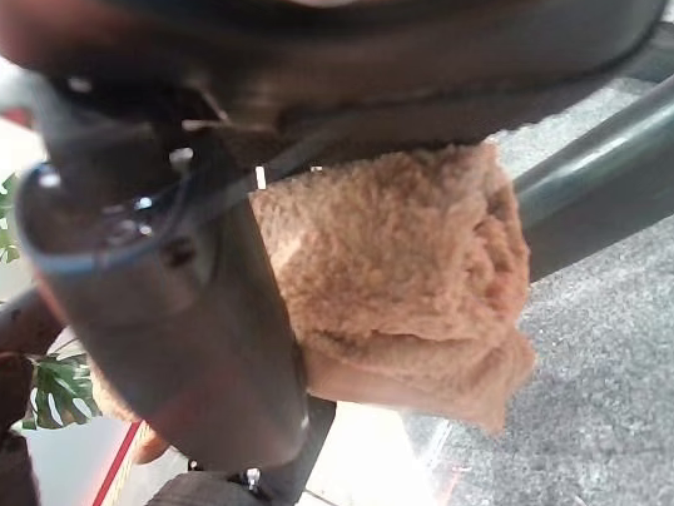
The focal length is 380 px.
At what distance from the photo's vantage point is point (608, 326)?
1.786ft

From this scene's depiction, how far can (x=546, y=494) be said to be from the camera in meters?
0.510

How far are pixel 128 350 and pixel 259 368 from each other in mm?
27

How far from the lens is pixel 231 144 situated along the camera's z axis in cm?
6.8

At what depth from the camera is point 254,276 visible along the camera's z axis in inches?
2.95

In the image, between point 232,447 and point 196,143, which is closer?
point 196,143

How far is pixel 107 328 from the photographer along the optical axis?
6.4 centimetres

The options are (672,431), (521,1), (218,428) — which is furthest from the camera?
(672,431)

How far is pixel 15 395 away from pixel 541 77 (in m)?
0.177

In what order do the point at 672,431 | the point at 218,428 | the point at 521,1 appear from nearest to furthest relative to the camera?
1. the point at 521,1
2. the point at 218,428
3. the point at 672,431

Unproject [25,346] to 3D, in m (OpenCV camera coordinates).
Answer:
(-0.113, 0.034, 0.129)

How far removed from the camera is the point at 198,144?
0.060m

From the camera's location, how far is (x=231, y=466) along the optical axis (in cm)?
9.4

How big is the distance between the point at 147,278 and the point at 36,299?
0.355 feet

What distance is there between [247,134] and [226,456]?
0.078 m

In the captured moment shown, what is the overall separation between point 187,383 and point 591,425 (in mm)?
601

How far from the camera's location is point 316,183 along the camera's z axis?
81mm

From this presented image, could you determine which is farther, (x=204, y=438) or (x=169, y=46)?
(x=204, y=438)

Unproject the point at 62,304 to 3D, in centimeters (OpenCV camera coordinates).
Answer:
(-4.7, 0.9, 6.1)

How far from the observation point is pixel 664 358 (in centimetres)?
48.8

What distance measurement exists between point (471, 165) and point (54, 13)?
0.216ft

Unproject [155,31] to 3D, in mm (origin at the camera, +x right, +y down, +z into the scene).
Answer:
(-23, -28, 48)

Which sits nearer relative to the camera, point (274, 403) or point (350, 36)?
point (350, 36)
